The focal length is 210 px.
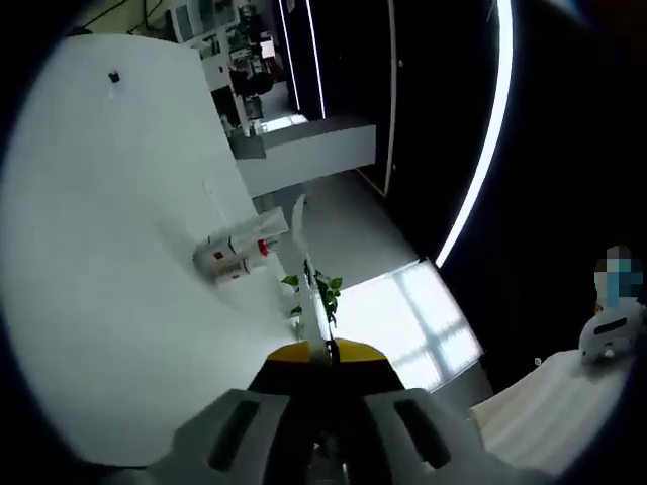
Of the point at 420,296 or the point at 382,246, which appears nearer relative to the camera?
the point at 420,296

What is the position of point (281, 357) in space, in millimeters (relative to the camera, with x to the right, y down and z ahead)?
(-21, 52, 86)

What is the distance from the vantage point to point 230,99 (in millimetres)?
1892

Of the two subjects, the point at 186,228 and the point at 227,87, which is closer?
the point at 186,228

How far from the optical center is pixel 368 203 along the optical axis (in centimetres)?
358.6

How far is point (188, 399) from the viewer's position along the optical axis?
16.2 centimetres

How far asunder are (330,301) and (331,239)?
6.539 ft

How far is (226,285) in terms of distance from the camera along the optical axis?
0.461 m

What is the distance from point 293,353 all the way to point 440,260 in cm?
277.5

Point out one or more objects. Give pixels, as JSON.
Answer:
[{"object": "white table", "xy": [101, 283]}, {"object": "small green plant", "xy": [322, 288]}]

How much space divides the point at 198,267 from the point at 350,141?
3.066m

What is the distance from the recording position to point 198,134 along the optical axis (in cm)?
49.4

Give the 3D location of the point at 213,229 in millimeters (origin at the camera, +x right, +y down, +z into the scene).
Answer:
(-285, -33, 481)

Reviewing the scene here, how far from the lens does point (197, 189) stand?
1.413 ft

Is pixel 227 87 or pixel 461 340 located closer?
pixel 227 87

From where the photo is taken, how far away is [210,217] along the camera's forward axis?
1.583ft

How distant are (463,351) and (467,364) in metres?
0.200

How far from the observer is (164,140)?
28.3 centimetres
